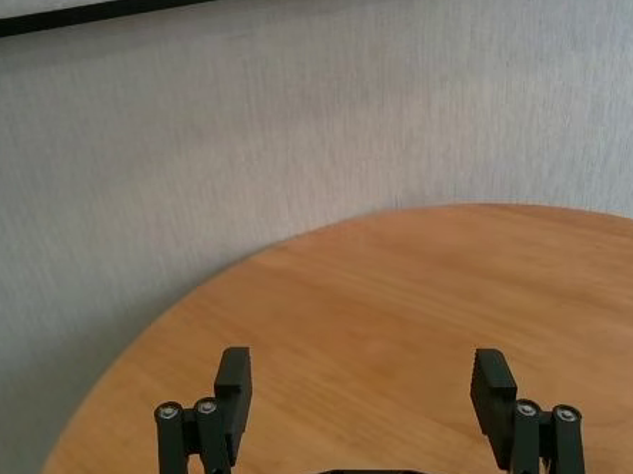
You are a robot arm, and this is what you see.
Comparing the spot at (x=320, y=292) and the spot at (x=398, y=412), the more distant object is the spot at (x=320, y=292).
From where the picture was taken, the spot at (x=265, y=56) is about forty-eight centimetres away.
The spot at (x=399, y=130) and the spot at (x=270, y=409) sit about thirty-one centimetres from each other.
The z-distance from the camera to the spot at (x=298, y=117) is fifty-one centimetres.
